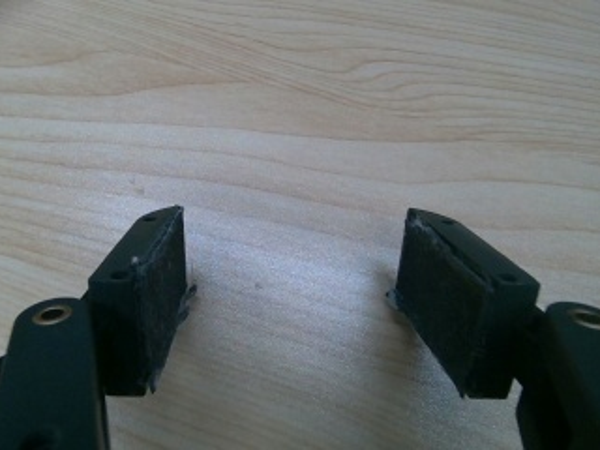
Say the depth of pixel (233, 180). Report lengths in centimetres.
Around 12.1 cm.
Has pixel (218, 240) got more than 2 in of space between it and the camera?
Yep
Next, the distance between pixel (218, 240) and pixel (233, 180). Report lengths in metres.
0.021 m
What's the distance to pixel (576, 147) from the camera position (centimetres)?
Depth: 13.9 cm.
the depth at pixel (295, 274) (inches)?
Pixel (295, 274) sits about 4.2 in away.
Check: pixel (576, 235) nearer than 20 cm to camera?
Yep
